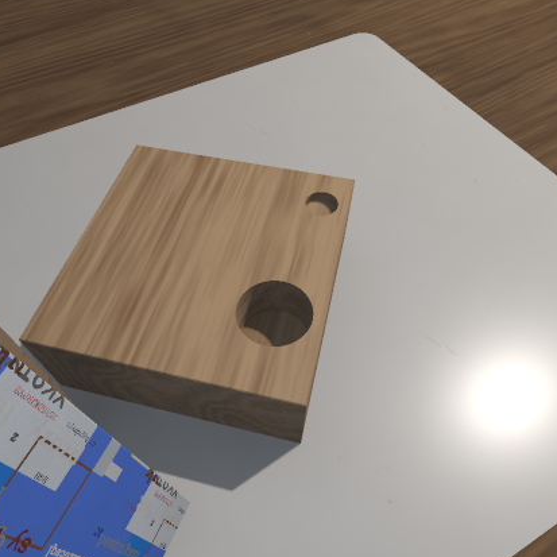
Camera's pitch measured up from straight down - 36 deg
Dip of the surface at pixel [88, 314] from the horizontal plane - 0 deg
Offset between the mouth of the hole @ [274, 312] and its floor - 26mm
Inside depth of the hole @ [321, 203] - 6mm
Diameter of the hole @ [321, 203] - 17mm
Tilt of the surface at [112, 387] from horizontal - 90 deg
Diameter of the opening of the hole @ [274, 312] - 35mm
